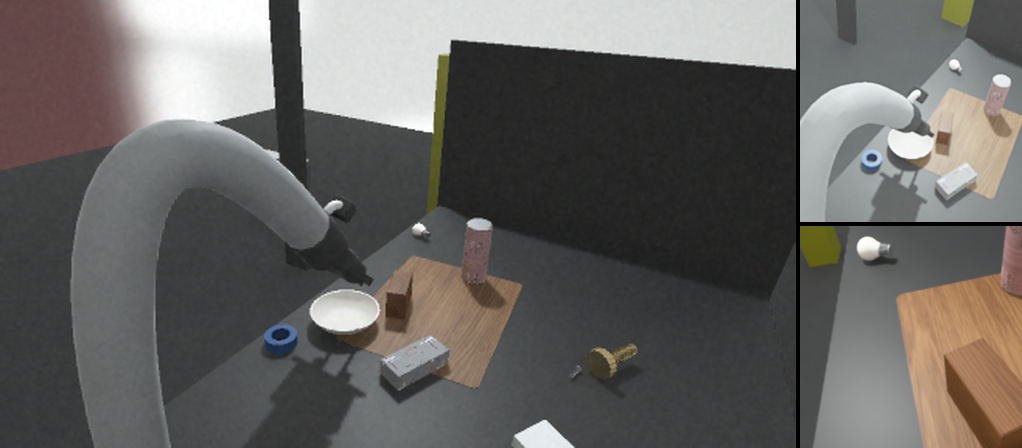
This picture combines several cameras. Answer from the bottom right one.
Prompt: How far off is the bulb located at <873, 249> from whoever took this picture?
(A) 43.9 cm (B) 15.3 cm (C) 9.1 cm (D) 25.9 cm
Response: (A) 43.9 cm

Prompt: How much distance separates the camera from the block located at <992, 401>?
(A) 13.7 cm (B) 19.6 cm
Response: (B) 19.6 cm

Prompt: Report the depth value at the spot at pixel <822, 274>.
(A) 116.7 cm (B) 226.5 cm
Response: (B) 226.5 cm

Prompt: Quick one: depth of the spot at pixel <946, 276>?
(A) 24.4 cm (B) 40.5 cm
Response: (B) 40.5 cm

